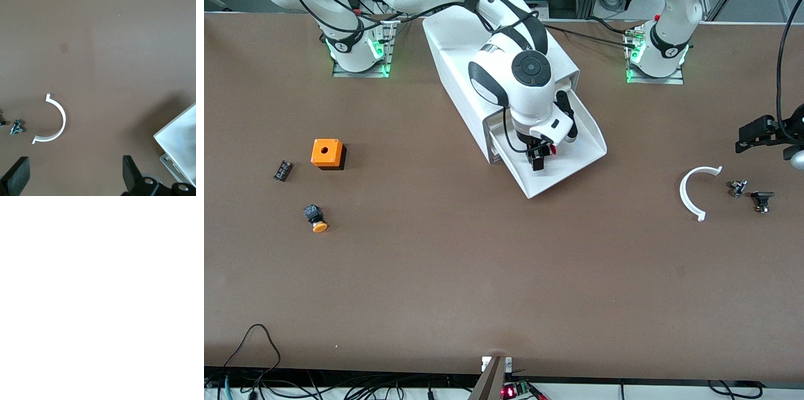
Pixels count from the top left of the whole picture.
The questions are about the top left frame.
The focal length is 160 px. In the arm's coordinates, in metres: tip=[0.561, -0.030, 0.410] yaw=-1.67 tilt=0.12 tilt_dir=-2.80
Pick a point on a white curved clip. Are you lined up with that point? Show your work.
White curved clip: pixel (64, 119)
Spot straight below the gripper: (78, 94)
Error right in the image: about -0.052 m
Error up in the image: about -0.092 m
Image right, in the arm's axes = (cos(yaw), sin(yaw)) = (cos(-1.67), sin(-1.67)) = (-0.099, -0.995)
Image up, in the arm's axes = (-sin(yaw), cos(yaw)) = (0.995, -0.099)
Move = error right * image right + error up * image up = -0.052 * (-0.099, -0.995) + (-0.092) * (0.995, -0.099) = (-0.086, 0.061) m
Target = tip + move = (0.561, -0.030) + (-0.086, 0.061) = (0.475, 0.031) m
Distance to move = sqrt((-0.086)^2 + 0.061^2) = 0.105 m
Lined up (within 0.02 m)? 0.105 >= 0.02, so no
